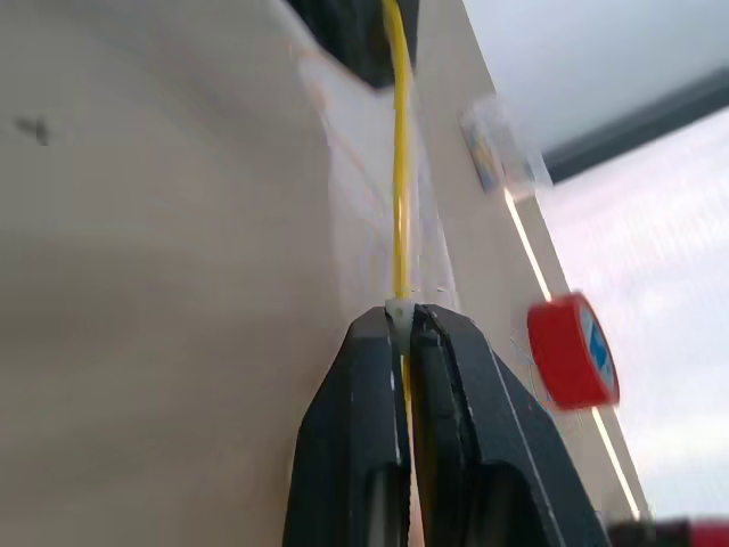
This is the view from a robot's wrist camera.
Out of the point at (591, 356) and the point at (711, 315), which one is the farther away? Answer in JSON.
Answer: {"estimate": "point at (711, 315)"}
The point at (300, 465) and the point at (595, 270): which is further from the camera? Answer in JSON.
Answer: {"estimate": "point at (595, 270)"}
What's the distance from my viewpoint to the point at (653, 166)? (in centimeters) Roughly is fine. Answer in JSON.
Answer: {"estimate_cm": 70}
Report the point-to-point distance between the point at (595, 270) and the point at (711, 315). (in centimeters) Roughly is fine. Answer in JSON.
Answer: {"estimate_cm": 16}
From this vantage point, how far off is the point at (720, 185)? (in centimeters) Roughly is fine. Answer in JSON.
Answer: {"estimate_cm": 64}
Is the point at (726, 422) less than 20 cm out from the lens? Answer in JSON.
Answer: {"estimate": false}
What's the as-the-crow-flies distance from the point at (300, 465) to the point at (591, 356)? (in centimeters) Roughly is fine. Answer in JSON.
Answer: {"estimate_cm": 39}
